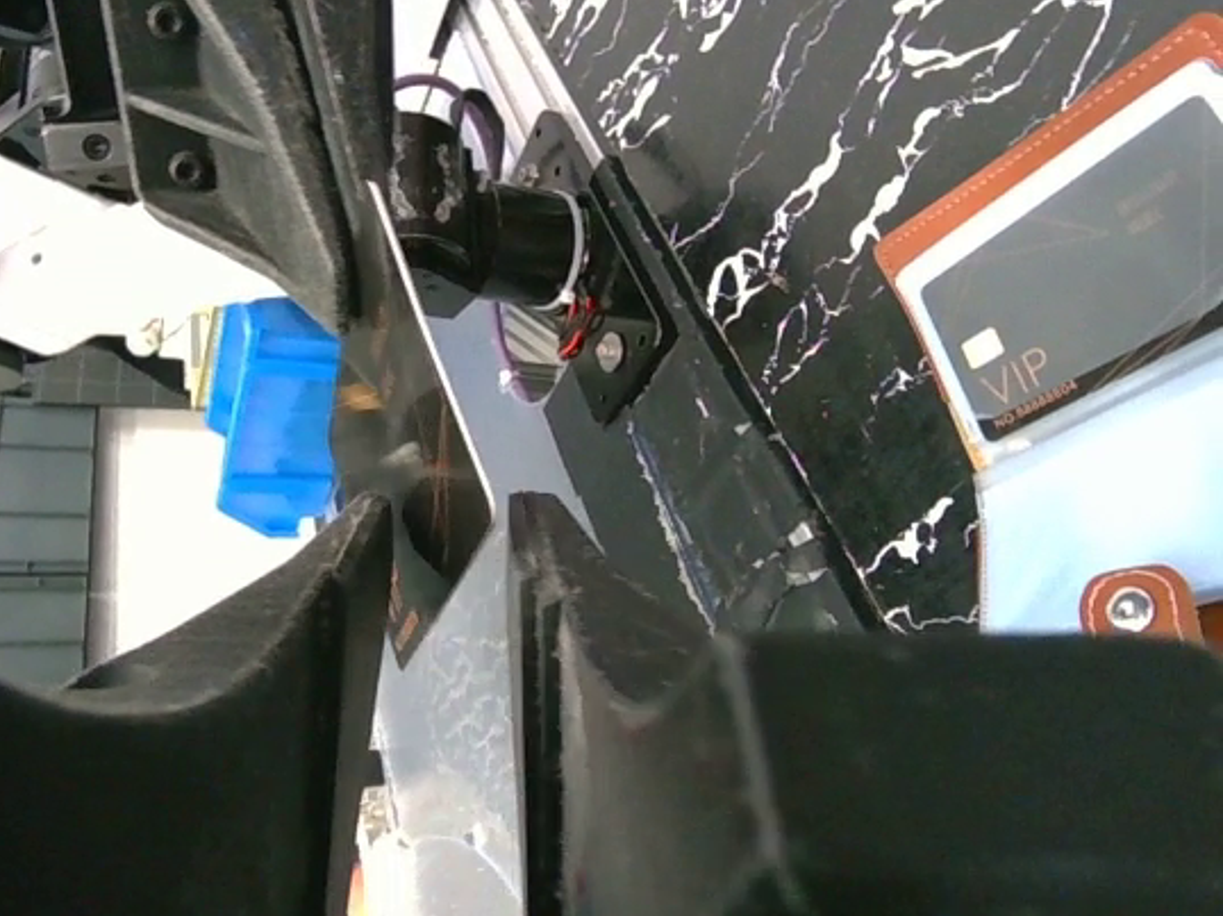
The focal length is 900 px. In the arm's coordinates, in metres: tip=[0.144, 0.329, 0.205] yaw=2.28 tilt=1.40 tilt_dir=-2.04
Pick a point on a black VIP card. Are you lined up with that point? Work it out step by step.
Black VIP card: pixel (1103, 280)
Spot straight below the gripper: (1049, 544)
Offset right in the picture ≈ 0.015 m
Offset up in the picture ≈ 0.067 m
Picture right, in the arm's axes = (cos(yaw), sin(yaw)) = (cos(2.28), sin(2.28)) = (-0.651, 0.759)
Picture up, in the arm's axes = (-sin(yaw), cos(yaw)) = (-0.759, -0.651)
Move = offset right · picture right + offset up · picture up = 0.015 · (-0.651, 0.759) + 0.067 · (-0.759, -0.651) = (-0.061, -0.032) m
Goal = tip + move = (0.144, 0.329) + (-0.061, -0.032) = (0.083, 0.297) m
Distance to move = √((-0.061)² + (-0.032)²) = 0.069 m
Lined up (within 0.02 m)? 0.069 ≥ 0.02, so no
